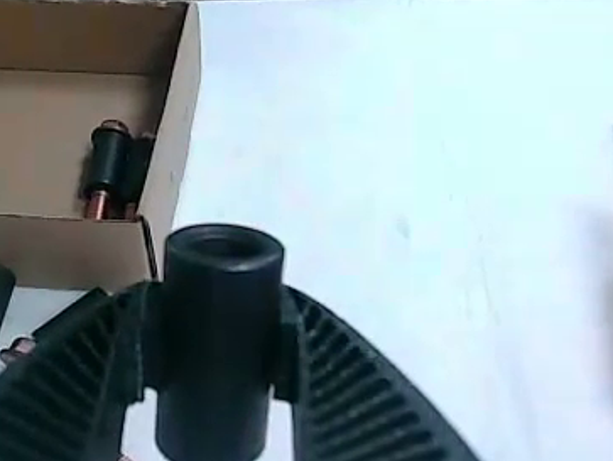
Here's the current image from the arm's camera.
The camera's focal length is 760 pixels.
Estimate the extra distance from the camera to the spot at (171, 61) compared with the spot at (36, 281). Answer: 0.084 m.
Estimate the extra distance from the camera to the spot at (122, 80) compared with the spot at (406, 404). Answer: 0.311 m.
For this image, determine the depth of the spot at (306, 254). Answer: 0.350 m.
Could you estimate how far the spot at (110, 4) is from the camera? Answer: 0.388 m.
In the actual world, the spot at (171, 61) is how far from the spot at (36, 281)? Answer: 0.150 m.
